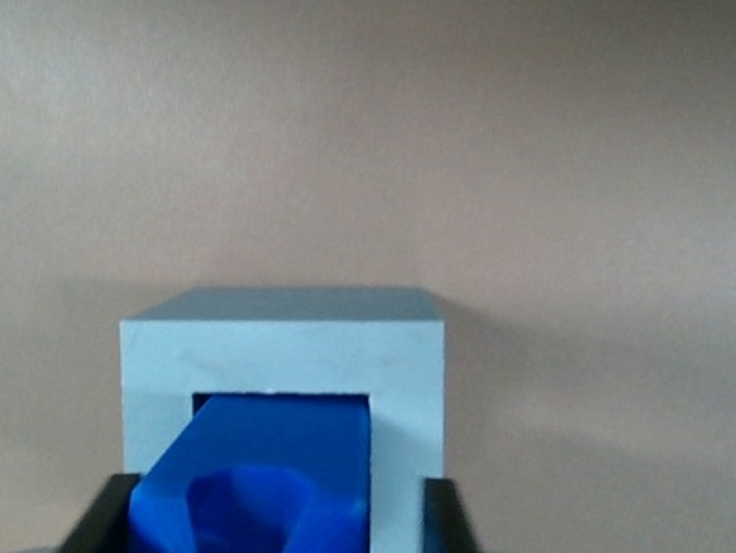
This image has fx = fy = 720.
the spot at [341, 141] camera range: 27 centimeters
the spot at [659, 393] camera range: 28 centimeters
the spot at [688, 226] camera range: 27 centimeters
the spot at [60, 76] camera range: 27 centimeters
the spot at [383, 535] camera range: 20 centimeters
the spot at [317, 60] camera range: 27 centimeters
